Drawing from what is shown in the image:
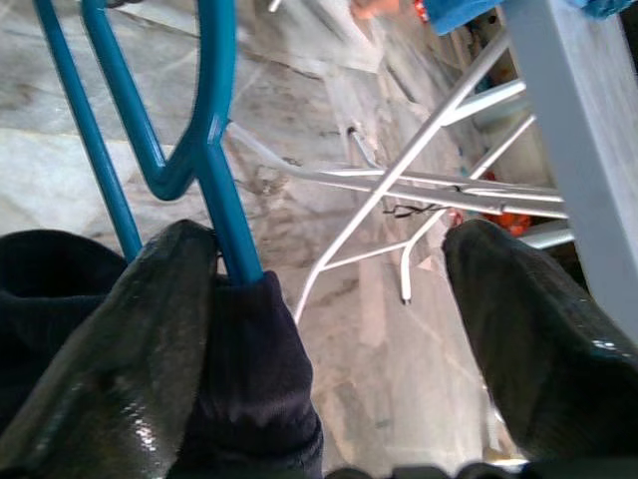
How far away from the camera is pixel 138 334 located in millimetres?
60

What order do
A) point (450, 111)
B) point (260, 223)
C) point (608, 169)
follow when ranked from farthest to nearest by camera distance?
point (260, 223)
point (450, 111)
point (608, 169)

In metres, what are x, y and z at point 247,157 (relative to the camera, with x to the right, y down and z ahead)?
(-0.178, -0.196, 1.022)

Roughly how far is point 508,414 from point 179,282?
0.213 feet

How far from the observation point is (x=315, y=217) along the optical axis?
44.74 inches

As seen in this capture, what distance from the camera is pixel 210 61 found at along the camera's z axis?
0.093m

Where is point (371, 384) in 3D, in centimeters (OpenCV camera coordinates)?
(14.9, 41.8, 112.3)

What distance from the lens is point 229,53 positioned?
0.094 meters

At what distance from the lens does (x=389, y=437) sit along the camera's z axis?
1.122 meters

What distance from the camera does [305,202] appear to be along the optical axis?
3.693 feet

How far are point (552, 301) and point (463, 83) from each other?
2.103ft

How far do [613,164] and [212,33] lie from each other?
0.458m

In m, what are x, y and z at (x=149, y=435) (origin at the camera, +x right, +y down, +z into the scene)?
(-0.027, 0.032, 0.063)

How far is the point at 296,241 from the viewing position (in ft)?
3.498

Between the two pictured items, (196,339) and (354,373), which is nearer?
(196,339)

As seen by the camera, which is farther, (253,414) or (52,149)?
(52,149)

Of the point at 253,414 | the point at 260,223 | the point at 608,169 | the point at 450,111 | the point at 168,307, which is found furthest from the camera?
the point at 260,223

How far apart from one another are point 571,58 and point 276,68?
917 millimetres

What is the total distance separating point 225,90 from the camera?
0.319 ft

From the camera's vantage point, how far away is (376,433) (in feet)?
3.585

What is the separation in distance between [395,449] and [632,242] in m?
0.960

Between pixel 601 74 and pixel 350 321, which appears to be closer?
pixel 601 74
